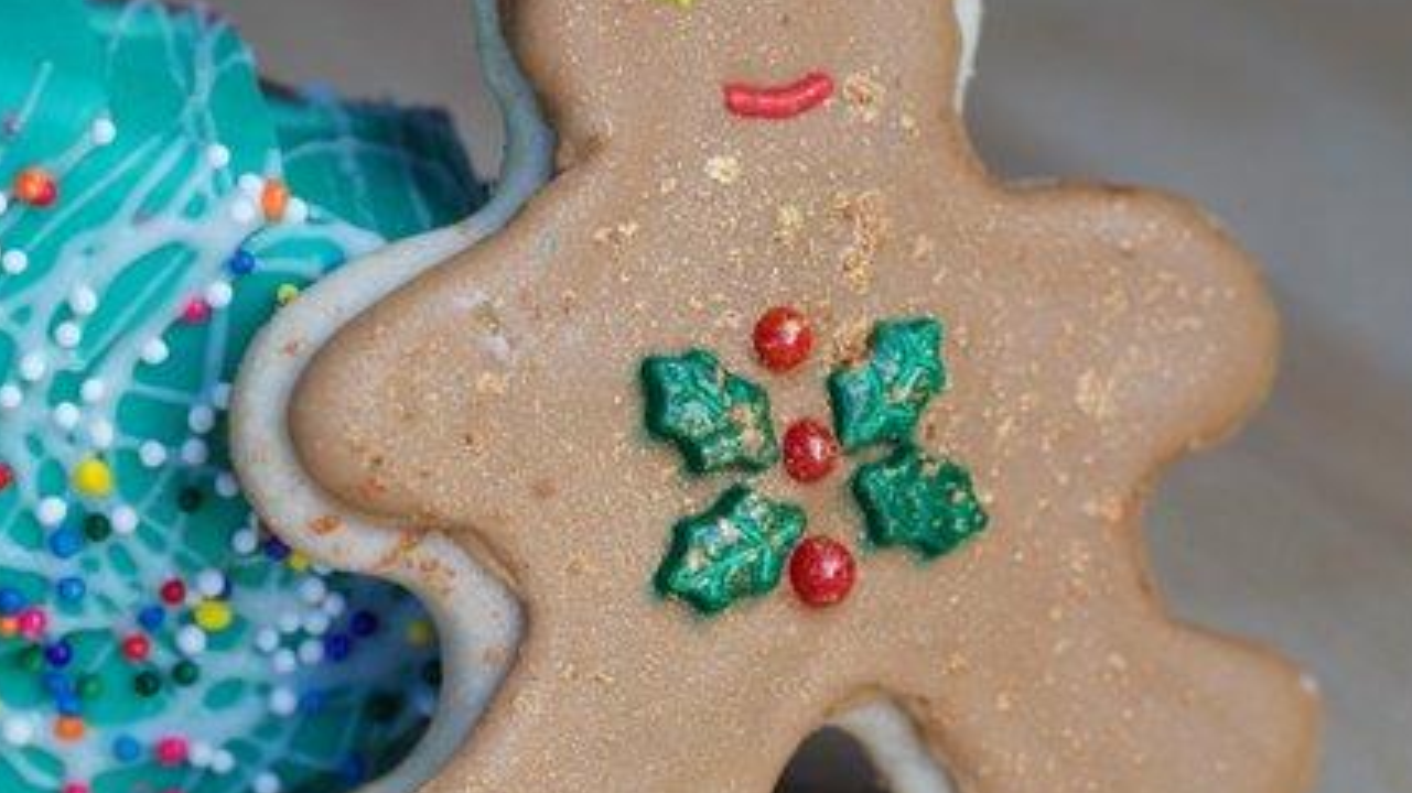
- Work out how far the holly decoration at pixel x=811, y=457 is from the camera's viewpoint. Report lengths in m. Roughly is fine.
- 0.45 metres, roughly.
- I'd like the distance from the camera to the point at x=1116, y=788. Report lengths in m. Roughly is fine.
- The camera is 0.46 metres from the point at x=1116, y=788.
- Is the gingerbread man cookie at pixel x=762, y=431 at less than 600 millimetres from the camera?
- Yes.
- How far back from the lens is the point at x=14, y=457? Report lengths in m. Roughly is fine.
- Estimated at 0.44 metres.
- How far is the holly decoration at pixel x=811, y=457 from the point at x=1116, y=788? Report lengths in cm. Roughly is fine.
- 4 centimetres
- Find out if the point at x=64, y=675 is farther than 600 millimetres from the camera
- No.
